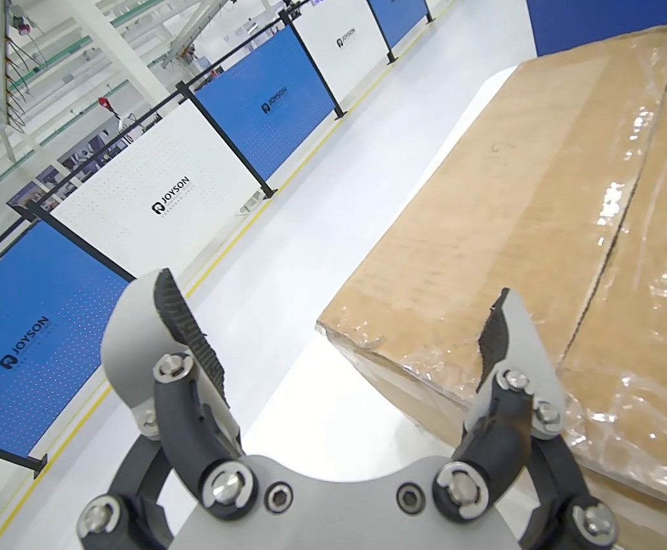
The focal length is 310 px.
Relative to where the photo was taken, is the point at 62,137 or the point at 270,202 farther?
the point at 62,137

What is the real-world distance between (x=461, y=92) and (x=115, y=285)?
9.974ft

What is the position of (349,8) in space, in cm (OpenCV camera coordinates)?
(16.6, -287.0, 327.1)

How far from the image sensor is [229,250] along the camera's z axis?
108.89 inches

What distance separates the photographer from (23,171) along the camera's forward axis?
21.635ft

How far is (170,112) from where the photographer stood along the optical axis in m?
2.437

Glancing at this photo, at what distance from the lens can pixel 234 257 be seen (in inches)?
102.41

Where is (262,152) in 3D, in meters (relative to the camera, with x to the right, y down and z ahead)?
(-0.663, -1.151, 2.940)

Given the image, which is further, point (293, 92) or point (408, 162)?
point (293, 92)

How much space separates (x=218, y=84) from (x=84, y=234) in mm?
1580

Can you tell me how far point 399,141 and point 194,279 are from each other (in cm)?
205.7

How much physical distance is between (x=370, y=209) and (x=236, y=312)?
41.94 inches

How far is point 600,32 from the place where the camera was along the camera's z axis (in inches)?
28.90

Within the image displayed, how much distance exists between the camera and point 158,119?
2504mm

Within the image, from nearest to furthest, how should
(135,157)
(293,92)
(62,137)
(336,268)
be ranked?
1. (336,268)
2. (135,157)
3. (293,92)
4. (62,137)

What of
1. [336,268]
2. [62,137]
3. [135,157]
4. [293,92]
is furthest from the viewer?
[62,137]

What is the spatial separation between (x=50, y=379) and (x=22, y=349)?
27.6 centimetres

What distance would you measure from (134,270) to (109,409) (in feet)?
3.370

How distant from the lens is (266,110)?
2883 millimetres

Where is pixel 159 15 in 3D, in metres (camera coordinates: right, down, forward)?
(-3.945, -5.873, 6.860)

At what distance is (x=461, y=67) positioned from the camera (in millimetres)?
2686

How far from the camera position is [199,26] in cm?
740.5
